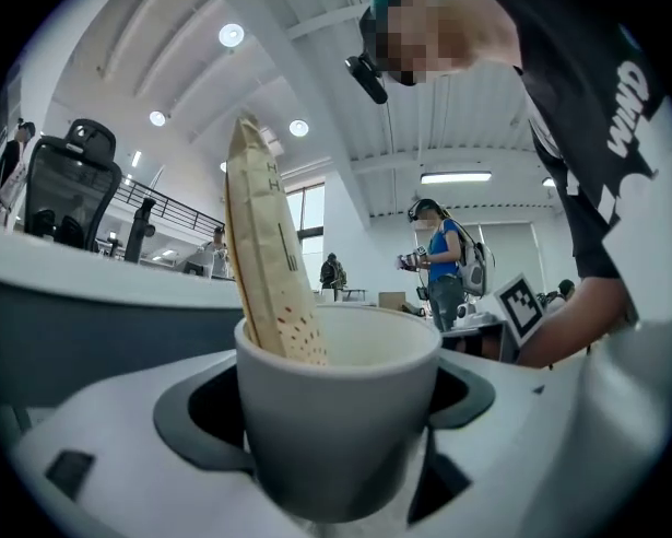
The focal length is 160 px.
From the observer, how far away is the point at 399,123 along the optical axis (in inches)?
62.98

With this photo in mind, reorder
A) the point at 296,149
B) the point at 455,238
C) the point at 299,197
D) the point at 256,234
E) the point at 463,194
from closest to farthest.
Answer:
the point at 256,234 → the point at 455,238 → the point at 463,194 → the point at 296,149 → the point at 299,197

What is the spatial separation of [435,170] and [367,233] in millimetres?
2116

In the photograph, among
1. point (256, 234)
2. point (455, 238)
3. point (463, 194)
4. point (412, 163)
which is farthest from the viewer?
point (463, 194)

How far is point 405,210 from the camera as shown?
3717mm

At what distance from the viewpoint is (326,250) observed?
4345 mm

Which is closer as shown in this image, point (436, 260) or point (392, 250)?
point (436, 260)

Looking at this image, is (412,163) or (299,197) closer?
(412,163)

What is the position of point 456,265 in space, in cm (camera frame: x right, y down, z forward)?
(89.0, -2.9, 107.1)

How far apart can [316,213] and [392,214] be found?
2.319 m

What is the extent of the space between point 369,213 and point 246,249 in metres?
4.192

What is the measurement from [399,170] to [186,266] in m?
3.053

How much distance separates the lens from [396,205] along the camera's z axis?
350.2cm

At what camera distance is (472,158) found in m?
1.703

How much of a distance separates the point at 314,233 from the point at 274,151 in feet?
9.808

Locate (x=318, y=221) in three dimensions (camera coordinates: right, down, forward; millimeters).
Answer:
(-530, -1450, 4896)

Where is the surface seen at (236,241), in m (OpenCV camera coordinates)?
(-0.046, -0.013, 0.069)

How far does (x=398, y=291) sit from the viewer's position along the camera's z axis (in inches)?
143.18

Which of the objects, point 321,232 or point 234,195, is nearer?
point 234,195

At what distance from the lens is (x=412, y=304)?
3.484 metres

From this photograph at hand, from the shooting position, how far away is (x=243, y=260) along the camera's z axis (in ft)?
0.223

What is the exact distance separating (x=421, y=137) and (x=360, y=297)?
118.64 inches

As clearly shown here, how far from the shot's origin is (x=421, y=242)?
3735mm
